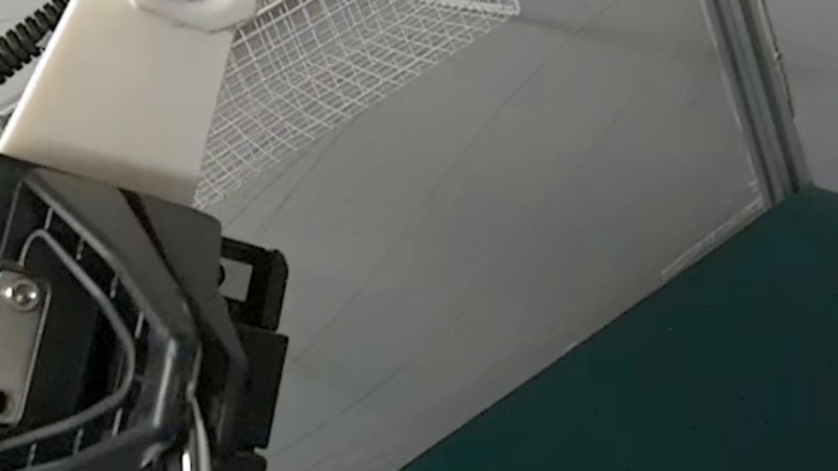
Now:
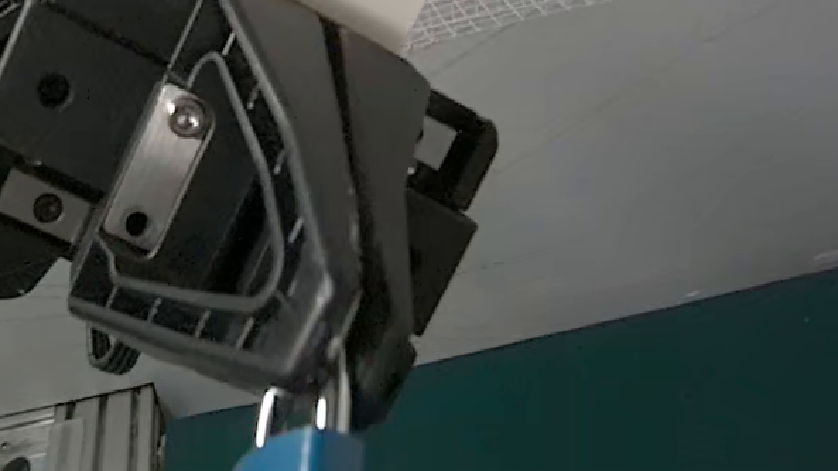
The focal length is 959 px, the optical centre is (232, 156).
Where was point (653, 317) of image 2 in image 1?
[540, 379]
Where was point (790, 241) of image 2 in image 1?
[633, 267]
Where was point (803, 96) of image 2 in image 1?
[591, 136]
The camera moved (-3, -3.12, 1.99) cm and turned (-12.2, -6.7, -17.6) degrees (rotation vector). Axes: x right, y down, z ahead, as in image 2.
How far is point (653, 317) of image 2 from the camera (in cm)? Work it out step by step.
Same point in image 1: (540, 379)
Lens distortion: small, but non-square pixels can throw off triangulation
Depth ~ 79.0 cm
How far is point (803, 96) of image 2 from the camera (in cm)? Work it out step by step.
Same point in image 1: (591, 136)
Lens distortion: small
Corrected for the turn = (591, 136) rotated by (12.2, 6.7, 17.6) degrees = (751, 61)
Disparity in x = 751 - 803 = -52 px
Pixels from centre = 751 - 232 = 519 px
Depth = (focal length * move right - pixels from centre * move ahead) / disparity = (959 * (-3) - 519 * 1.99) / (-52) = (-2877 - 1032.81) / (-52) = -3909.81 / (-52) = 75.2 cm
